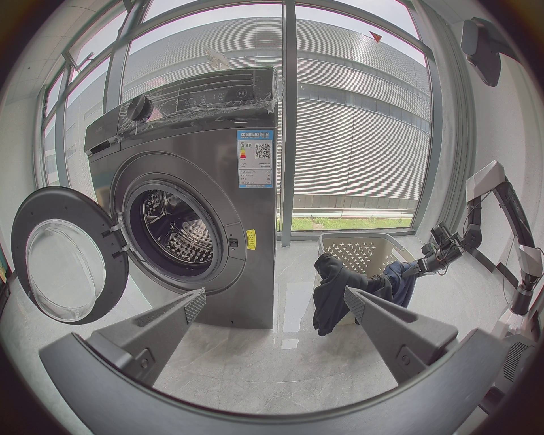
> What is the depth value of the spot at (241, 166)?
26.7 cm
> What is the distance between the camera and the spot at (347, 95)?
79.4 cm
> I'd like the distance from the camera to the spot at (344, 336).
48.2 cm
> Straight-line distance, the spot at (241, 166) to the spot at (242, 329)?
64.8 cm
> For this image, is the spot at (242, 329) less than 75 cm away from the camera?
Yes
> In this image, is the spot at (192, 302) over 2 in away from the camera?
Yes
